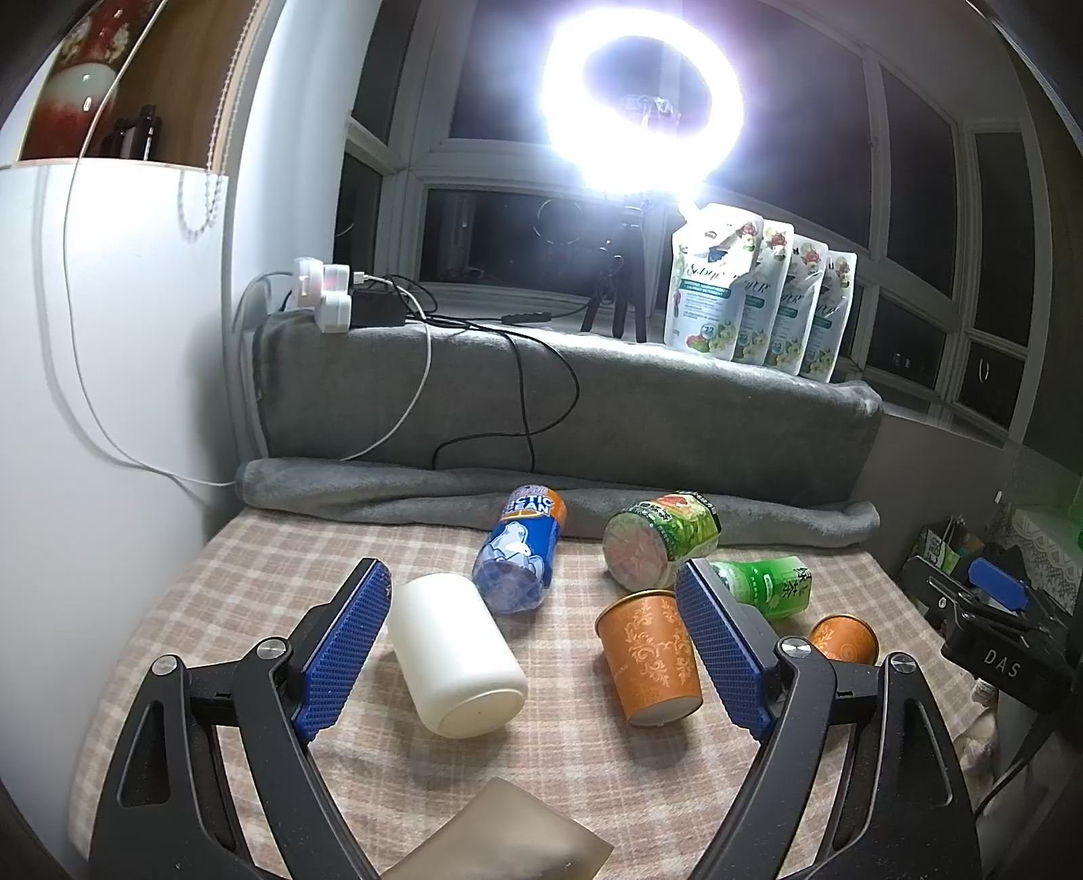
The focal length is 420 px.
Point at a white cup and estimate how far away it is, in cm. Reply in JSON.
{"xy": [455, 652], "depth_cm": 21.5}
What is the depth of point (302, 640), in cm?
7.4
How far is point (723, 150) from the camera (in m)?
0.393
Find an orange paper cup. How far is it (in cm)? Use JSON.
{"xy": [652, 665], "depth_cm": 23.3}
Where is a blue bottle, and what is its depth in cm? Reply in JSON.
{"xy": [518, 556], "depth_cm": 31.1}
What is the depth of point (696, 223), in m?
0.484
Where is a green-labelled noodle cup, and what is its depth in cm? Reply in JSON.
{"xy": [660, 542], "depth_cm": 32.9}
